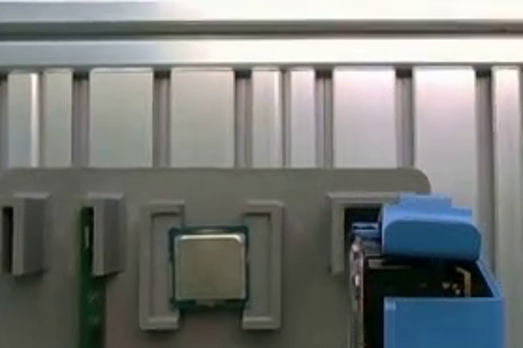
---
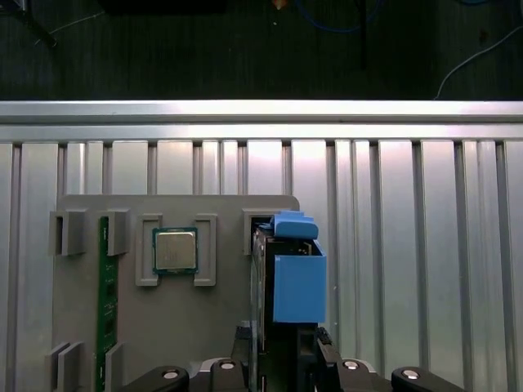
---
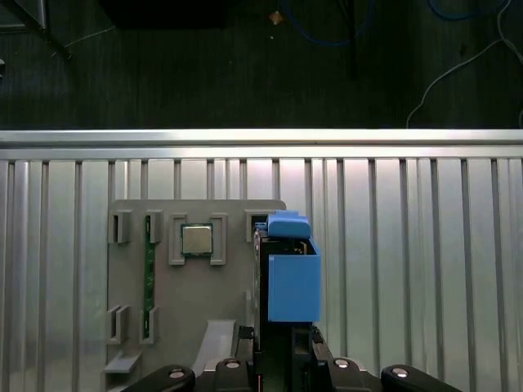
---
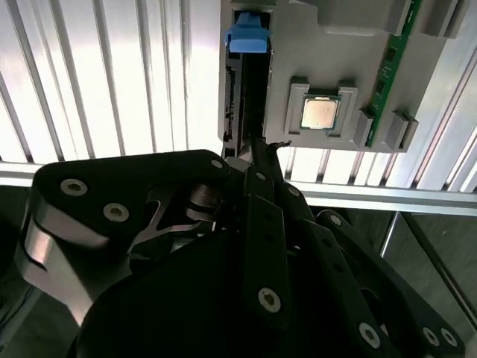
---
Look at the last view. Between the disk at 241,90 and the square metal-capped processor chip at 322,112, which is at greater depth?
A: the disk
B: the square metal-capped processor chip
B
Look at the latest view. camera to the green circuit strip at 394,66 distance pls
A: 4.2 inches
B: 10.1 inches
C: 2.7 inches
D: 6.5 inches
B
